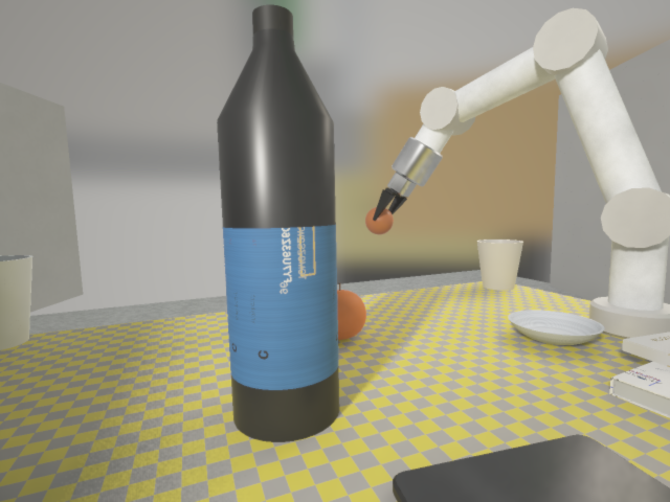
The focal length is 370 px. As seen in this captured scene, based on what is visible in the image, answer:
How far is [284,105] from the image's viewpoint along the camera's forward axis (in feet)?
0.792

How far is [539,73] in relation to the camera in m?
0.517

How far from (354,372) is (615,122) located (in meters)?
0.441

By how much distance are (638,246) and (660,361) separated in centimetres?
15.6

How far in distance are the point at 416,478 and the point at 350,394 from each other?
120 mm

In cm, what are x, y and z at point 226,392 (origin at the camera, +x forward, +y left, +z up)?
(33.9, 10.0, -13.1)

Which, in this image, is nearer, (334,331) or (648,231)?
(334,331)

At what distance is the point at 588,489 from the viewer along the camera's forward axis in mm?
205

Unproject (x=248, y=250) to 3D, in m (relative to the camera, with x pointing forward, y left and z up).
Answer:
(0.252, 0.059, 0.000)

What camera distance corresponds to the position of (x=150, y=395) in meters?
0.336

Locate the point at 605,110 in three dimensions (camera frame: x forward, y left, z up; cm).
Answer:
(45.9, -33.9, 17.6)

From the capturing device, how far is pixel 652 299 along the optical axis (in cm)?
44.9

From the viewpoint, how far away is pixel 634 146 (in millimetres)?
450

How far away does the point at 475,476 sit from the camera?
0.711 ft

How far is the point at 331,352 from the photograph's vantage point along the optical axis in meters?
0.281

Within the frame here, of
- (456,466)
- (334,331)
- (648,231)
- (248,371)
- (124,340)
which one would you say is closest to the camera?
(456,466)

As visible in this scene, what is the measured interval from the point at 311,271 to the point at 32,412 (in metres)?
0.275

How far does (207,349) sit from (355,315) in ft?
0.604

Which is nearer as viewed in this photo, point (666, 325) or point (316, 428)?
point (316, 428)

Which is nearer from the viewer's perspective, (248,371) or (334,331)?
(248,371)

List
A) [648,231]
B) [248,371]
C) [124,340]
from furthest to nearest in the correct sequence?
[124,340]
[648,231]
[248,371]

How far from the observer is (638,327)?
441 mm

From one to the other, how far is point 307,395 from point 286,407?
0.017 meters
